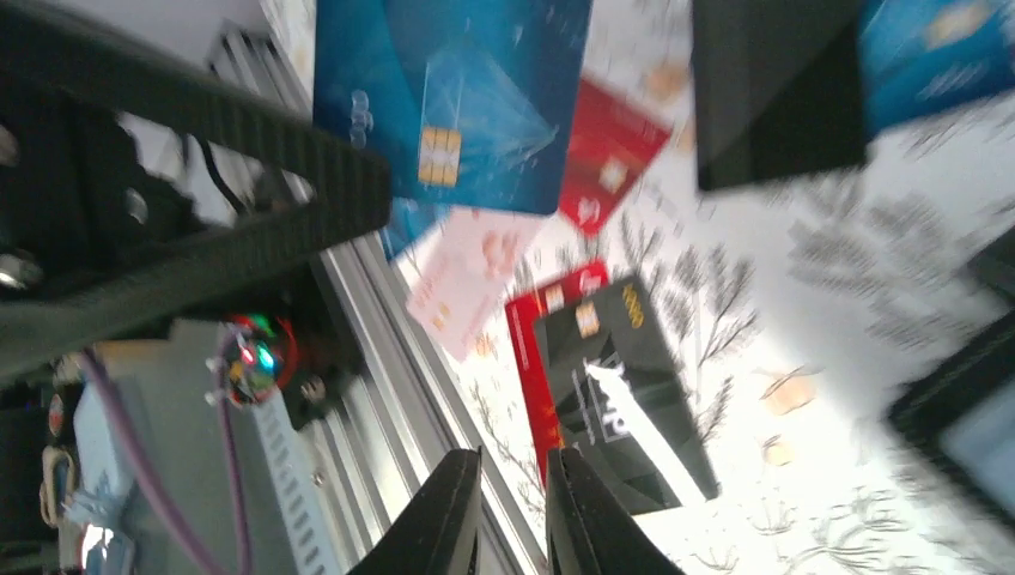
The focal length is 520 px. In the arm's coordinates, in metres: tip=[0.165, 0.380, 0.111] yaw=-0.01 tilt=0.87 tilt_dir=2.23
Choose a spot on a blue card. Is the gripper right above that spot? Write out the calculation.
Blue card: at (445, 74)
Spot straight below the gripper: (707, 438)
Gap right in the image ≈ -0.007 m
Gap up in the image ≈ 0.078 m
Image right, in the arm's axes = (cos(yaw), sin(yaw)) = (cos(-0.01), sin(-0.01)) = (1.000, -0.010)
Image up, in the arm's axes = (-sin(yaw), cos(yaw)) = (0.010, 1.000)
Move = gap right × image right + gap up × image up = -0.007 × (1.000, -0.010) + 0.078 × (0.010, 1.000) = (-0.006, 0.078) m
Goal = tip + move = (0.165, 0.380) + (-0.006, 0.078) = (0.159, 0.458) m
Length of the move = √((-0.006)² + 0.078²) = 0.078 m
Lined up (within 0.02 m)? 0.078 ≥ 0.02, so no
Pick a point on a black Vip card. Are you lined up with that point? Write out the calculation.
Black Vip card: at (601, 334)
Spot straight below the gripper: (707, 438)
Gap right in the image ≈ -0.038 m
Gap up in the image ≈ 0.039 m
Image right, in the arm's axes = (cos(yaw), sin(yaw)) = (cos(-0.01), sin(-0.01)) = (1.000, -0.010)
Image up, in the arm's axes = (-sin(yaw), cos(yaw)) = (0.010, 1.000)
Move = gap right × image right + gap up × image up = -0.038 × (1.000, -0.010) + 0.039 × (0.010, 1.000) = (-0.038, 0.039) m
Goal = tip + move = (0.165, 0.380) + (-0.038, 0.039) = (0.127, 0.419) m
Length of the move = √((-0.038)² + 0.039²) = 0.054 m
Lined up (within 0.02 m)? 0.054 ≥ 0.02, so no
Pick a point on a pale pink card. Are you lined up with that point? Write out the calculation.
Pale pink card: at (487, 236)
Spot straight below the gripper: (707, 438)
Gap right in the image ≈ -0.098 m
Gap up in the image ≈ 0.091 m
Image right, in the arm's axes = (cos(yaw), sin(yaw)) = (cos(-0.01), sin(-0.01)) = (1.000, -0.010)
Image up, in the arm's axes = (-sin(yaw), cos(yaw)) = (0.010, 1.000)
Move = gap right × image right + gap up × image up = -0.098 × (1.000, -0.010) + 0.091 × (0.010, 1.000) = (-0.097, 0.092) m
Goal = tip + move = (0.165, 0.380) + (-0.097, 0.092) = (0.068, 0.472) m
Length of the move = √((-0.097)² + 0.092²) = 0.134 m
Lined up (within 0.02 m)? 0.134 ≥ 0.02, so no
